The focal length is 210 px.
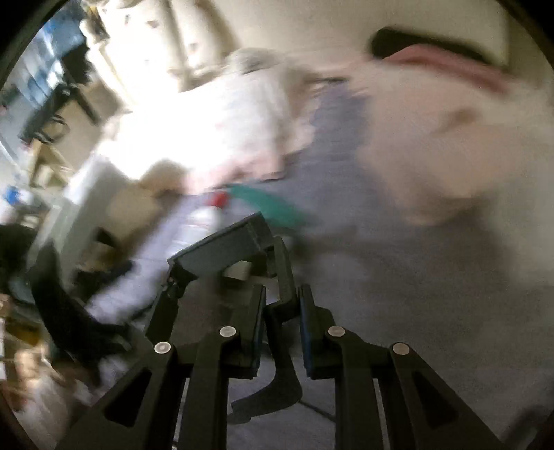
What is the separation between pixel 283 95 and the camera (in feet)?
1.10

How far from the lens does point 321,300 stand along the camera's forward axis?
8.79 inches

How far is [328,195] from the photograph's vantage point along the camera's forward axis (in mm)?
289

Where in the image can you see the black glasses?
(225, 246)

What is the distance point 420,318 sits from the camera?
186mm

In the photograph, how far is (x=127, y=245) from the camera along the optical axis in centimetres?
33.0

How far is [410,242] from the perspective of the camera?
0.23 meters

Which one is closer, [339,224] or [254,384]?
[254,384]

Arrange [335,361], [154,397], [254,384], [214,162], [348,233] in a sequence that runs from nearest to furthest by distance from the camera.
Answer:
1. [154,397]
2. [335,361]
3. [254,384]
4. [348,233]
5. [214,162]

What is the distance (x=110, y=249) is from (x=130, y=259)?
0.240ft

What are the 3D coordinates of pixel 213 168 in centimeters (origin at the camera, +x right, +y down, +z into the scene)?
(-11.3, -11.8, 34.7)

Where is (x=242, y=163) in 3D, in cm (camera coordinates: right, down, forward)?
(-5.7, -11.7, 32.8)

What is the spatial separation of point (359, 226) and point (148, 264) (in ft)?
1.06

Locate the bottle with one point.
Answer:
(204, 215)

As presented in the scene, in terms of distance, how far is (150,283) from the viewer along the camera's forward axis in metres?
0.28

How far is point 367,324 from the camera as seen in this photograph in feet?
0.66

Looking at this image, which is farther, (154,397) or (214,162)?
(214,162)

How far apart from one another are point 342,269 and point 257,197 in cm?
16.0

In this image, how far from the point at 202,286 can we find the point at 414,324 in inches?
10.34
